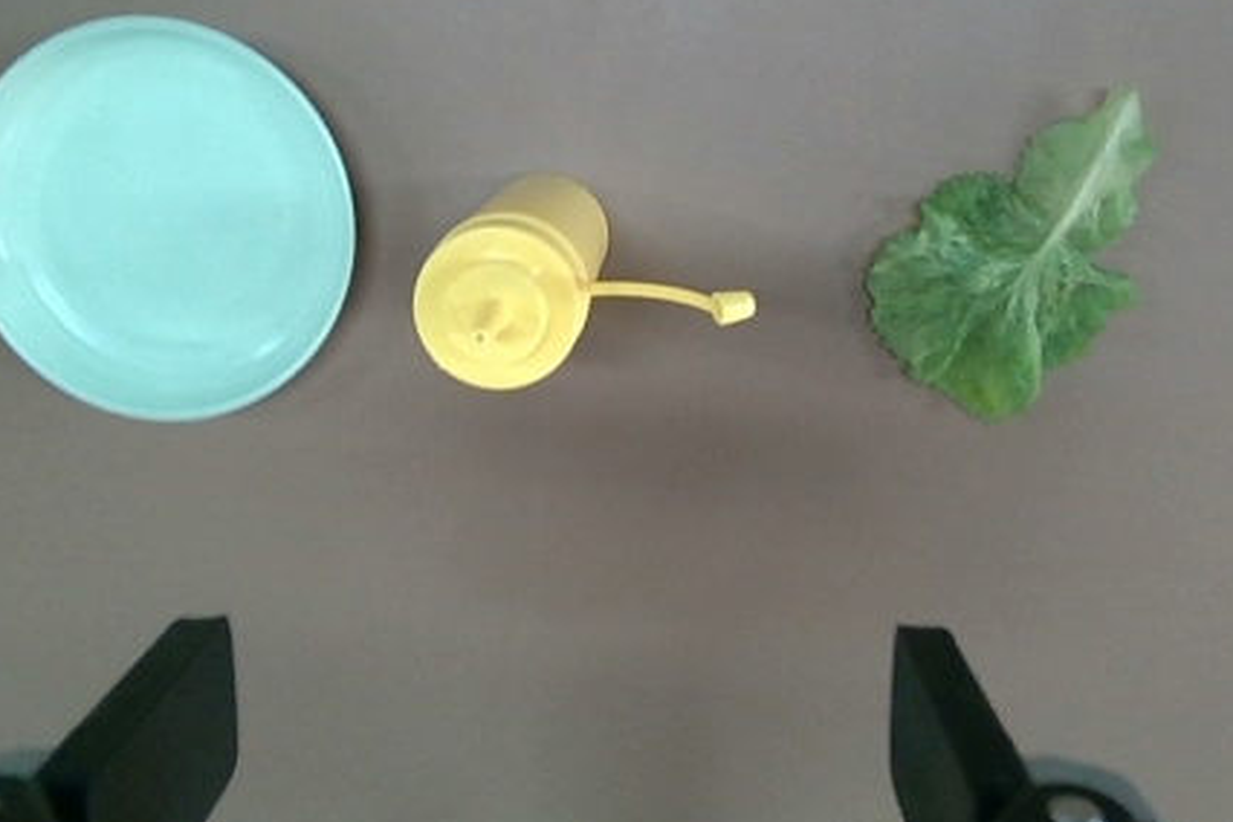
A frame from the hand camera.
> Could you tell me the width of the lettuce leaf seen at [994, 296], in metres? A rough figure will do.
About 0.10 m
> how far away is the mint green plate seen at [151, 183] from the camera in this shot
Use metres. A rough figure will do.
About 0.56 m
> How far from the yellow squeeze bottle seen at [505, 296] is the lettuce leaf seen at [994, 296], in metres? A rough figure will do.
About 0.27 m
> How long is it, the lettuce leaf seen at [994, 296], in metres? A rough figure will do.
About 0.17 m
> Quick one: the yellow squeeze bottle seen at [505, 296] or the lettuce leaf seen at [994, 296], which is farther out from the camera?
The lettuce leaf
